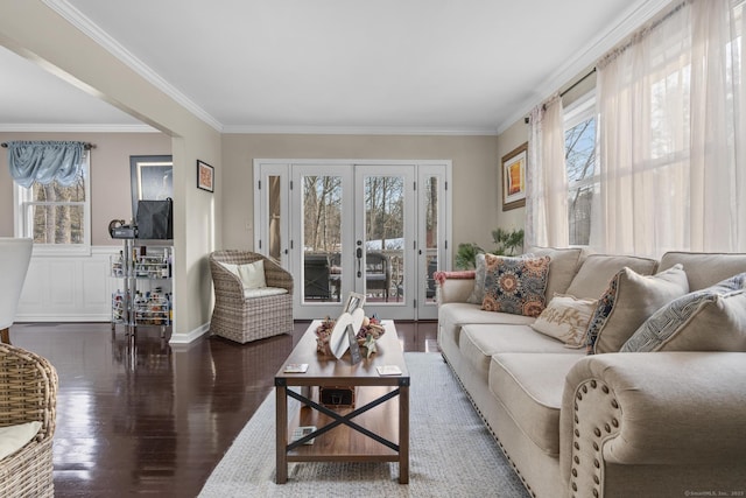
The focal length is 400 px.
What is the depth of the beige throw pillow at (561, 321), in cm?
214.3
